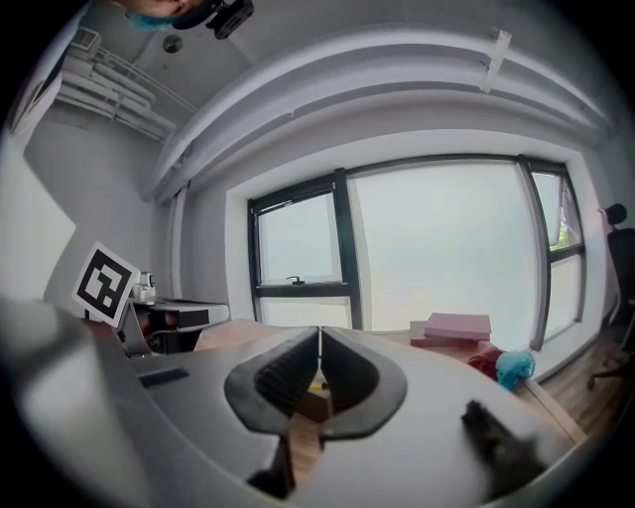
**Question:** What depth would a depth sensor at the camera report for the surface at (265,181)? Reply in plain English.
**Answer:** The camera sees the surface at (265,181) at a depth of 113.0cm.

**Question:** For this image, determine the depth of the surface at (366,169). Reply in plain English.
**Answer:** The range from the camera to the surface at (366,169) is 104.7cm.

**Question:** Give me the range from the camera to the surface at (334,186). Reply in plain English.
**Answer:** The surface at (334,186) lies at roughly 110.1cm from the camera.

**Question:** What's the distance from my viewpoint to the surface at (360,205)? Reply in plain English.
**Answer:** Measured from the camera, the surface at (360,205) is 110.8cm away.

**Question:** Please report the distance between the lens and the surface at (262,159). Reply in plain English.
**Answer:** The surface at (262,159) is at a depth of 103.3cm.

